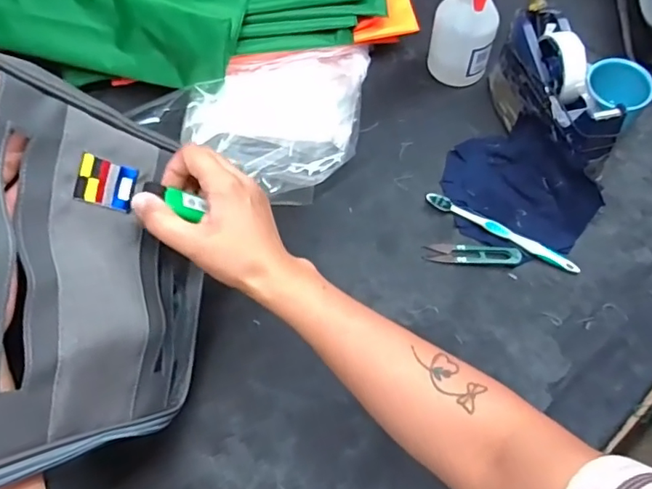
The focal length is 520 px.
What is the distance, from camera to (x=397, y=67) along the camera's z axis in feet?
2.278

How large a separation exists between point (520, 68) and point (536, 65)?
20 mm

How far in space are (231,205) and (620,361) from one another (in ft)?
1.328

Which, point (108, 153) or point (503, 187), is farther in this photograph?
point (503, 187)

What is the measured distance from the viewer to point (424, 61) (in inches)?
27.29

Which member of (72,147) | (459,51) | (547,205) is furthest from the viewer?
(459,51)

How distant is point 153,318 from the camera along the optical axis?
1.301 feet

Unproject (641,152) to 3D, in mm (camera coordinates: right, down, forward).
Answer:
(399, -117, 619)

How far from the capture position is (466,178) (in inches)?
23.66

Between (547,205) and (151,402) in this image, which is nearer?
(151,402)

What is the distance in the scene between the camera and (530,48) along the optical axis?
1.868 feet

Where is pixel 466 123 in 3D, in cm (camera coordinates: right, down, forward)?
(18.3, -15.8, 65.0)

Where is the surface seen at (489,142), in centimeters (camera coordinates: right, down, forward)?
(20.3, -12.7, 61.8)

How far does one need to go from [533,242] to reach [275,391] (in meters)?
0.308

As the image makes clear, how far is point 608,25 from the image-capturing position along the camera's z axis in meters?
0.741

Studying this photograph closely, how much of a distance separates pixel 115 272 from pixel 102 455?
19.2cm

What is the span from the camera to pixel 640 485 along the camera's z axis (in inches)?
9.95

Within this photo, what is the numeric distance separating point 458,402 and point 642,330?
11.22 inches

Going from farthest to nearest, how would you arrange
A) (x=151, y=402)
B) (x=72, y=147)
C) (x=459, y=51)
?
1. (x=459, y=51)
2. (x=151, y=402)
3. (x=72, y=147)

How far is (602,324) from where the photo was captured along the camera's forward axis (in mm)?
512

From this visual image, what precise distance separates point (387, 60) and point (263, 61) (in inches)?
6.61

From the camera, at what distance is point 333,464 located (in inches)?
18.21

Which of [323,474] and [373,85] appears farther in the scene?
[373,85]
